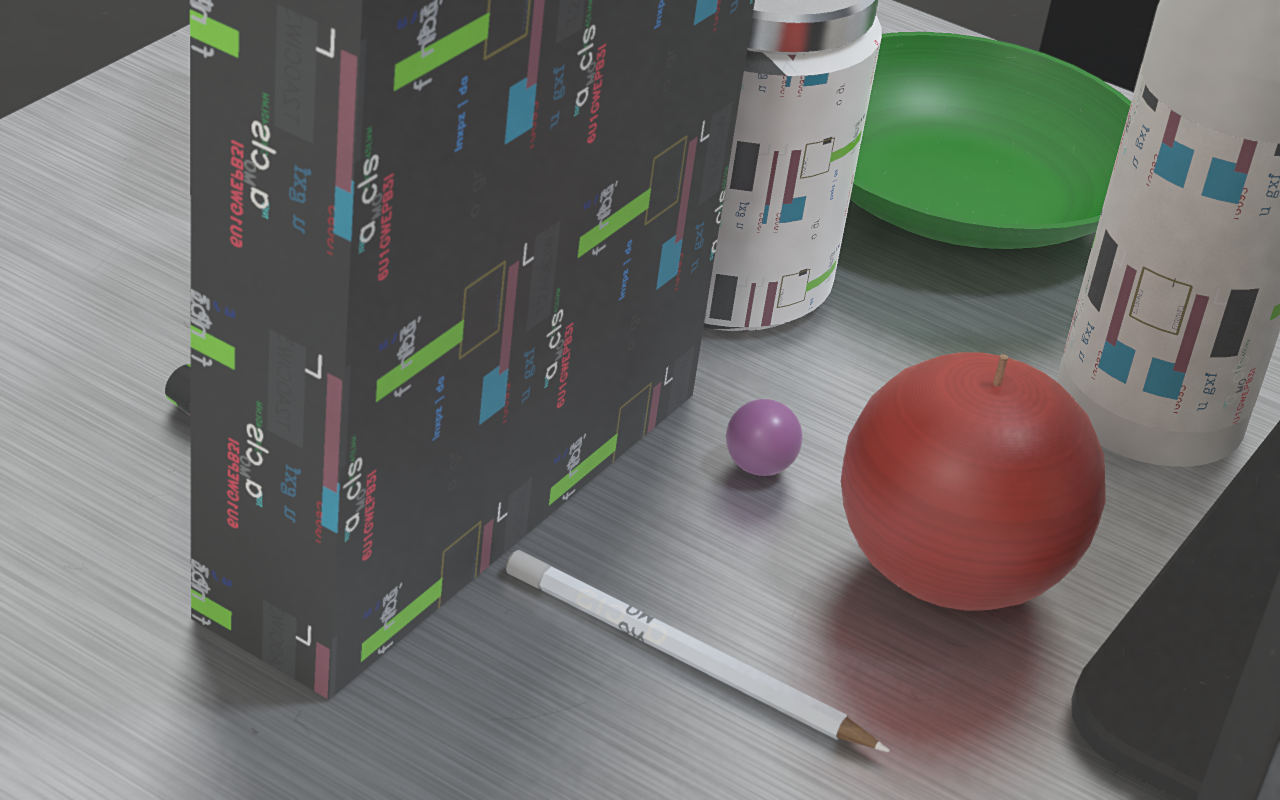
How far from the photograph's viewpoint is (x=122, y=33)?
2.37m

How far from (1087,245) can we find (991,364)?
0.729ft

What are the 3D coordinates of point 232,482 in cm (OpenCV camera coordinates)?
(-11.4, 2.3, 65.3)

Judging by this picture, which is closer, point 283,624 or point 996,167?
point 283,624

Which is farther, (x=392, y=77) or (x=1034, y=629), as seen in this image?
(x=1034, y=629)

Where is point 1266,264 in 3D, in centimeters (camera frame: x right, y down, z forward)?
(20.5, -4.4, 76.6)

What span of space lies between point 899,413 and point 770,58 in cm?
14.2

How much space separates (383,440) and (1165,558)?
11.04 inches

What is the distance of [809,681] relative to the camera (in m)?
0.70

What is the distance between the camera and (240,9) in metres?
0.57

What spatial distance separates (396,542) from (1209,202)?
0.934 ft

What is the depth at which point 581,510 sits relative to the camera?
75.8cm

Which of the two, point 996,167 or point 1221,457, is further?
point 996,167

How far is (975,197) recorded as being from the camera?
0.94m

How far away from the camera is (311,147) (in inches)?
22.59

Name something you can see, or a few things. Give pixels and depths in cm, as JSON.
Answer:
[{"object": "bowl", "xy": [986, 142], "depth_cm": 97.3}]

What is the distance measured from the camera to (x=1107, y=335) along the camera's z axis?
2.619 ft

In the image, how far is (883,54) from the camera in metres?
0.98
